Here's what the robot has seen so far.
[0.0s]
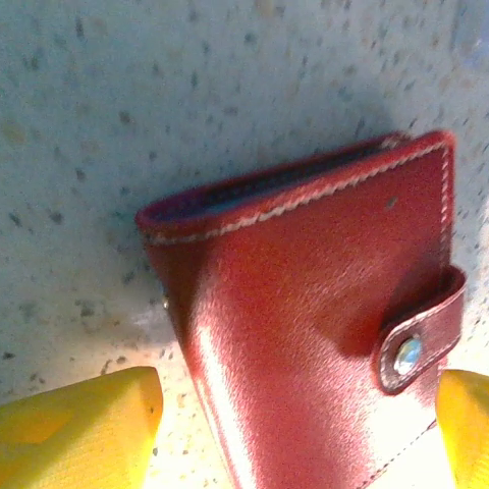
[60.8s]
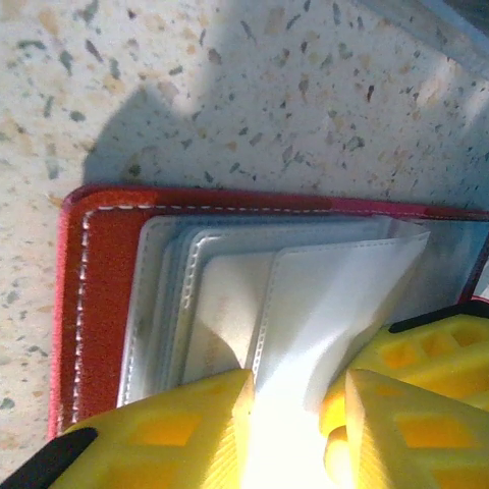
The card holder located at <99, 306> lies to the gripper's left.
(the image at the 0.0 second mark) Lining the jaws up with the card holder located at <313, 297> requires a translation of 0.1 in to the right and 1.0 in up.
